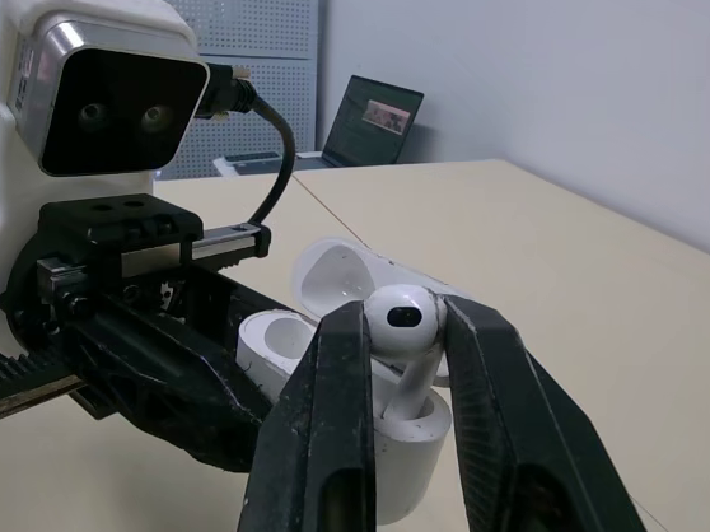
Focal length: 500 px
Calculate the distance from the earbud seen at (x=402, y=320) to the spot at pixel (x=540, y=397).

about 3.0 centimeters

does the spot at pixel (x=106, y=23) sit further than 5 centimeters away from the lens
True or false?

true

nearer the camera? the spot at pixel (x=150, y=177) or the spot at pixel (x=331, y=349)

the spot at pixel (x=331, y=349)

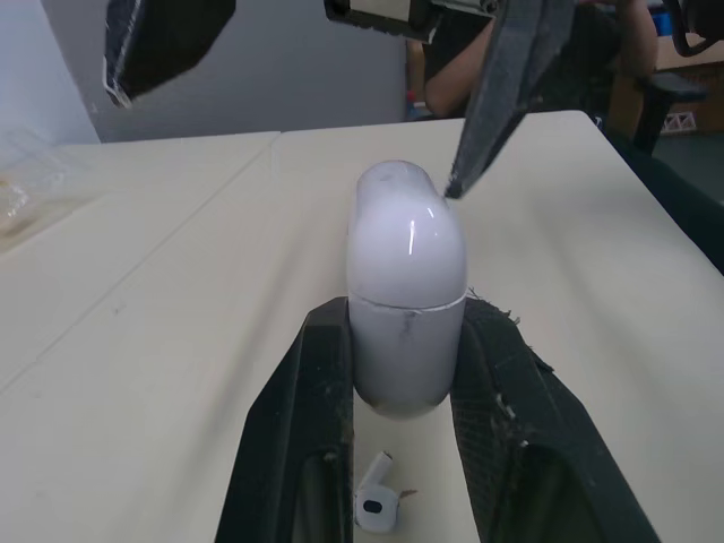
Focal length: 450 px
Calculate the distance from the spot at pixel (x=563, y=203) to the earbud case seen at (x=405, y=282).

about 33.2 centimeters

does the spot at pixel (x=110, y=16) sit further than 13 centimeters away from the lens
True or false?

false

nearer the camera? the earbud case seen at (x=405, y=282) or the spot at pixel (x=236, y=175)

the earbud case seen at (x=405, y=282)

